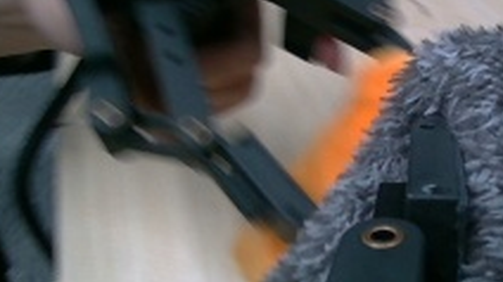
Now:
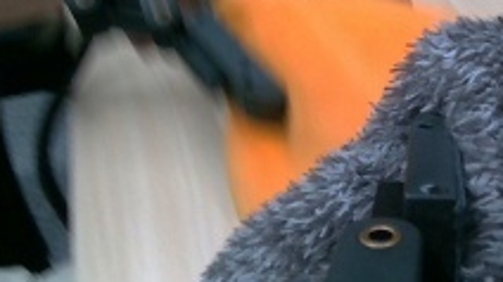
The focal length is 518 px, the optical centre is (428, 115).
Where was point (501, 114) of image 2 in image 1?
moved
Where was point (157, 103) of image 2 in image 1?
hidden
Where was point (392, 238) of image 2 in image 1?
on the gripper
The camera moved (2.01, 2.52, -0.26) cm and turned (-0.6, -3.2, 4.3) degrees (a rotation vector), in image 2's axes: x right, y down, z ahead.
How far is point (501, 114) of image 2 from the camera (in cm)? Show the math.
Match in image 1: it moved, so can't triangulate
Depth ~ 9.6 cm
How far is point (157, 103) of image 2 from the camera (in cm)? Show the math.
Match in image 1: hidden, so can't triangulate
Depth ~ 31.6 cm
